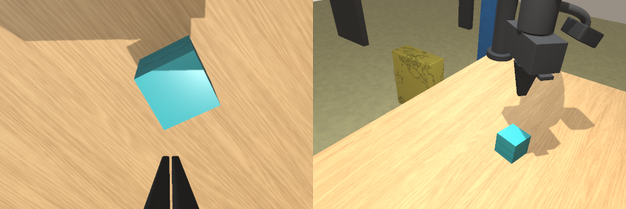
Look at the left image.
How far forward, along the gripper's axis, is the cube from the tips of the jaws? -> about 8.2 centimeters
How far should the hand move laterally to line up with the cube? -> 0.4 centimeters right
